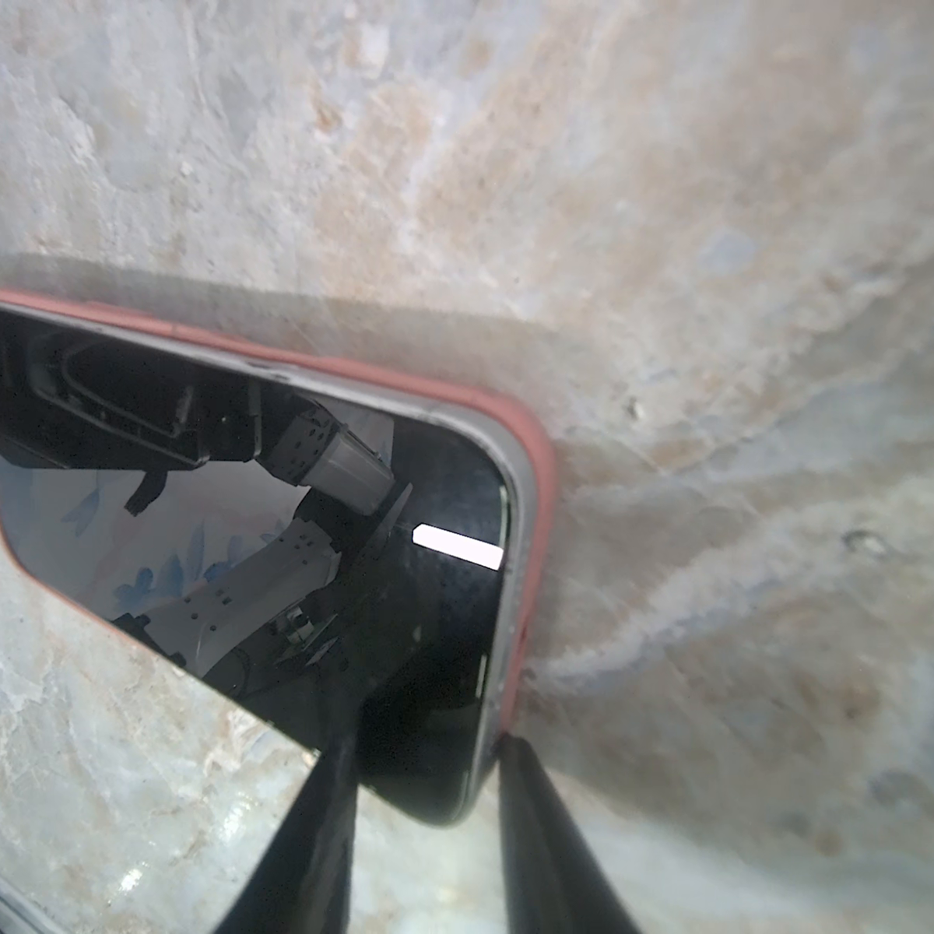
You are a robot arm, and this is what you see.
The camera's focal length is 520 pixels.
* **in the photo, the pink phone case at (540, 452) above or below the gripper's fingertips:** Above.
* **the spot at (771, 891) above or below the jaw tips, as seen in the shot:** Below.
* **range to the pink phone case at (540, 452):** 8.3cm.
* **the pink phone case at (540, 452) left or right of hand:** Right.
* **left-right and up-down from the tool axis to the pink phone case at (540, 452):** Right 1.9cm; up 5.2cm.
